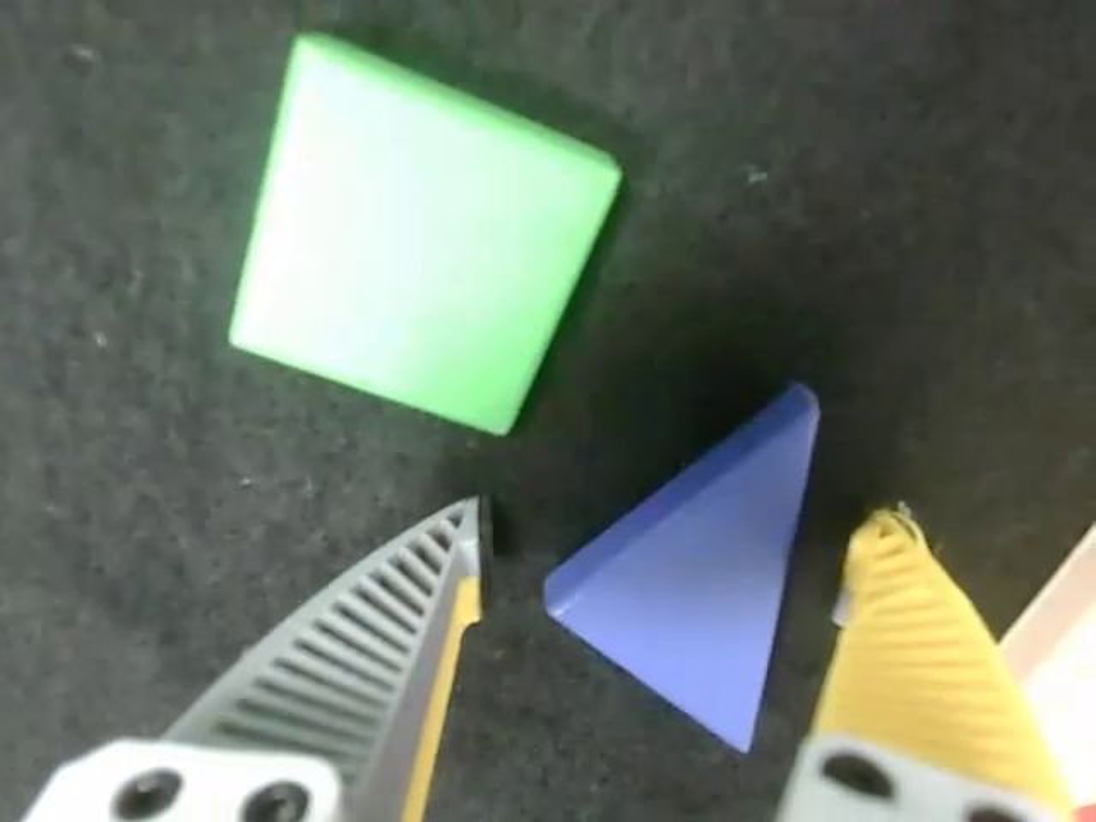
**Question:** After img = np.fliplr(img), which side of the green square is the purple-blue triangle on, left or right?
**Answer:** Left.

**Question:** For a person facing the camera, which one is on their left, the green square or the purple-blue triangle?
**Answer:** The purple-blue triangle.

